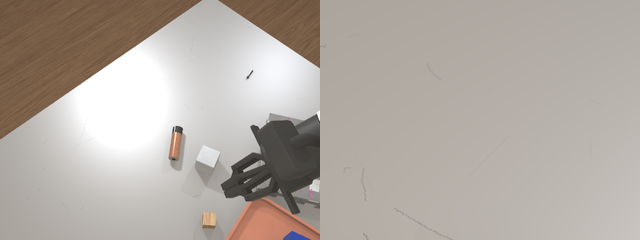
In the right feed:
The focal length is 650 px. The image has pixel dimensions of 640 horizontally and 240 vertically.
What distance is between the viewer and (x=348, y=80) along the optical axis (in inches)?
13.20

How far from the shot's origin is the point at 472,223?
0.308 metres

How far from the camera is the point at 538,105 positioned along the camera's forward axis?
33.6cm

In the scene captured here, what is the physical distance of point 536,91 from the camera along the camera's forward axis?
1.112ft

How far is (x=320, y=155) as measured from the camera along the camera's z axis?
317 millimetres

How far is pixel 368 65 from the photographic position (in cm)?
34.0
